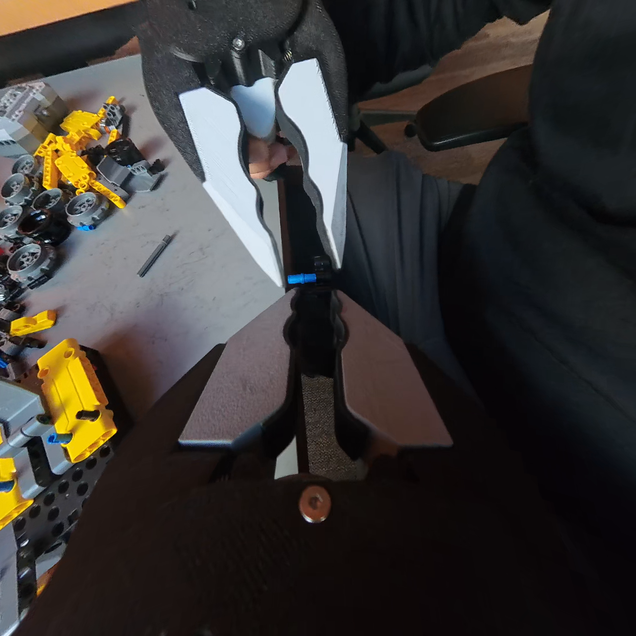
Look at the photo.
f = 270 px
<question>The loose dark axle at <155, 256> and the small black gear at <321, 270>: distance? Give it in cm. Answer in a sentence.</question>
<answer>In the real scene, the loose dark axle at <155, 256> and the small black gear at <321, 270> are separated by 16.2 centimetres, point to point.</answer>
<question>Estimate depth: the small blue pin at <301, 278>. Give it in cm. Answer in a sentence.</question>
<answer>The distance from the camera to the small blue pin at <301, 278> is 14.6 centimetres.</answer>
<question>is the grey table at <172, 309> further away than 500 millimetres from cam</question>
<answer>no</answer>
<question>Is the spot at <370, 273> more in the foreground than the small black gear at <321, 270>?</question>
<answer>no</answer>
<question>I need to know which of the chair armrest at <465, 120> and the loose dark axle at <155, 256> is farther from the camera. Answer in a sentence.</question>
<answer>Comparing the loose dark axle at <155, 256> and the chair armrest at <465, 120>, the more distant object is the chair armrest.</answer>
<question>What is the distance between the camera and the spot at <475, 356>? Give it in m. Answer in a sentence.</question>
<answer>From where the picture was taken, the spot at <475, 356> is about 0.194 metres away.</answer>
